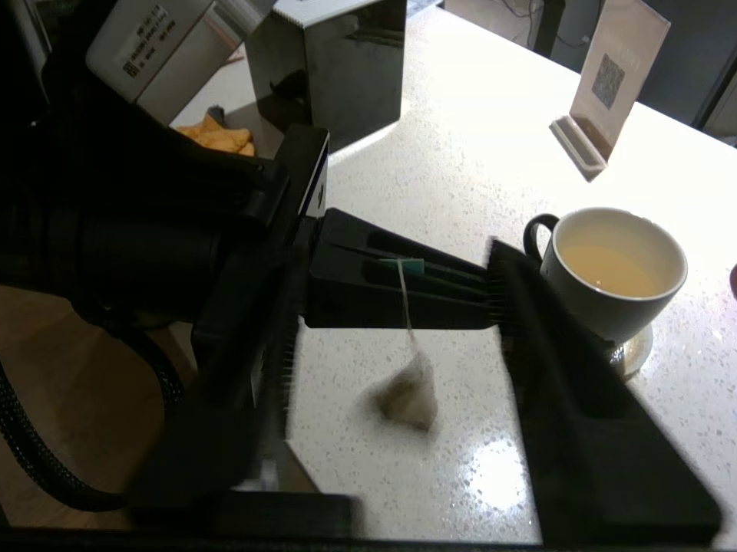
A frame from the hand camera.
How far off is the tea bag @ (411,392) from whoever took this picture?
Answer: About 0.383 m
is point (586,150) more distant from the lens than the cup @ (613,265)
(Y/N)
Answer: Y
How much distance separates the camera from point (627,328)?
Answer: About 0.349 m
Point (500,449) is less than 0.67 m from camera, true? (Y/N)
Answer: Y
